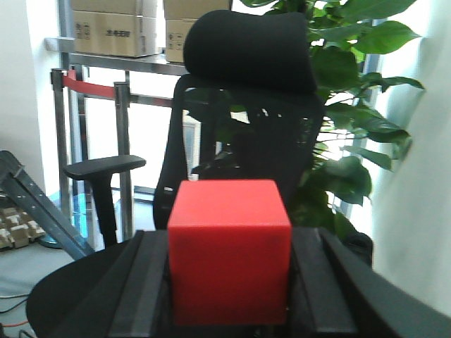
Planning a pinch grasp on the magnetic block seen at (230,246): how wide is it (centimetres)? 3.2 centimetres
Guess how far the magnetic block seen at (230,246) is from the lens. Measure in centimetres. 8.8 centimetres
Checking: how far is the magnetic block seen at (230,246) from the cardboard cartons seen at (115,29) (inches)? 56.6 inches
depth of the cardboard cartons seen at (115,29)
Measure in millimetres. 1359 millimetres
